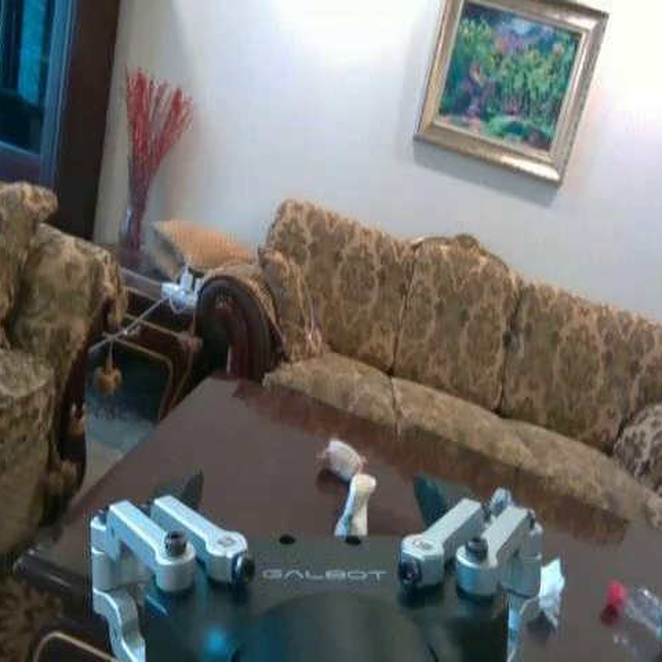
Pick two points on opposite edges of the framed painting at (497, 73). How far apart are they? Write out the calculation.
Actual span: about 77.0 cm
Opposite edges: (434, 56), (584, 98)
Span in pixels = sqrt((584 - 434)^2 + (98 - 56)^2) = 156 px
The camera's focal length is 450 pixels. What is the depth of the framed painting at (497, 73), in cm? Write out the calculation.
Depth = focal length * actual span / span in pixels = 450 * 77.0 / 156 = 222.1 cm
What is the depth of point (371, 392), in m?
1.800
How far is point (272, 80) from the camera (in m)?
2.538
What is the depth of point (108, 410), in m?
2.036
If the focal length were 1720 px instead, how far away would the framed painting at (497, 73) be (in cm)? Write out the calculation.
Depth = focal length * actual span / span in pixels = 1720 * 77.0 / 156 = 849.0 cm
